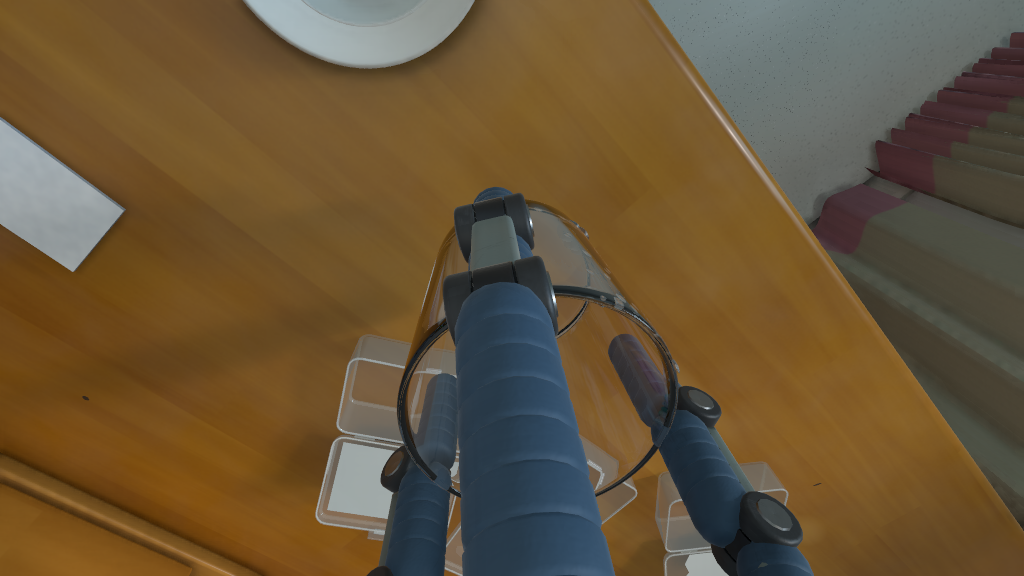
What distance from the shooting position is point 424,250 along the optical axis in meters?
0.27

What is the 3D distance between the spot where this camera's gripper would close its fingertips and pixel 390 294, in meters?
0.13

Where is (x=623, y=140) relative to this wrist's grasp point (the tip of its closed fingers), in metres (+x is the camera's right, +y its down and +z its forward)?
(0.052, -0.093, 0.078)

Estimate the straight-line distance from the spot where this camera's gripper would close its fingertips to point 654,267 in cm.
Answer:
13.9

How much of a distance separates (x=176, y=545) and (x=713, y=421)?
1.287ft

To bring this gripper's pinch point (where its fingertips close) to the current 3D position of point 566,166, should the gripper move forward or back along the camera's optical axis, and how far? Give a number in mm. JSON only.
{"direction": "forward", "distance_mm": 82}

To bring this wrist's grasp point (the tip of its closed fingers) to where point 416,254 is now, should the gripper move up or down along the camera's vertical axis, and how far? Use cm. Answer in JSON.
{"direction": "up", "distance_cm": 3.6}

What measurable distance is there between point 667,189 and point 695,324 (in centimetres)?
9.1

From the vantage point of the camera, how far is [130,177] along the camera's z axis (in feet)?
0.81

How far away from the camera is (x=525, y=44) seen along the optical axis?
0.23 metres

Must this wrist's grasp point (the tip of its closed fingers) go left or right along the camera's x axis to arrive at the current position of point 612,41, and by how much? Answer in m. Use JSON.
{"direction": "right", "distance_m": 0.042}

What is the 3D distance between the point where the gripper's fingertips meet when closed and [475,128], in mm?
122

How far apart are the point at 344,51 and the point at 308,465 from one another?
267mm

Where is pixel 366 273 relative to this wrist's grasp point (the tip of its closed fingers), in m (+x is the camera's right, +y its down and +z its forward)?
(-0.086, -0.026, 0.102)

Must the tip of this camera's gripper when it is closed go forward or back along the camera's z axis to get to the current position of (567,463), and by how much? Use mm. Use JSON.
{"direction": "back", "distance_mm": 119}

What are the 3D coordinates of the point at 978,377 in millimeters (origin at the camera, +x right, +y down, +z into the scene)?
(602, 115, 639)

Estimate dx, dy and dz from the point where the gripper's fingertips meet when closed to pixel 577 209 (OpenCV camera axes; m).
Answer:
(0.031, -0.060, 0.093)

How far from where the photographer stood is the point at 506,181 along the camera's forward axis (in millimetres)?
259

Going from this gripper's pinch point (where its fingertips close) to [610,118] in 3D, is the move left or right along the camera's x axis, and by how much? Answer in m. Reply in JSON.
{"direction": "right", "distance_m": 0.044}

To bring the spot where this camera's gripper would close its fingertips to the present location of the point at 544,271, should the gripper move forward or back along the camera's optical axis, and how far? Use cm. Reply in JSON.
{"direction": "back", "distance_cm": 9.3}
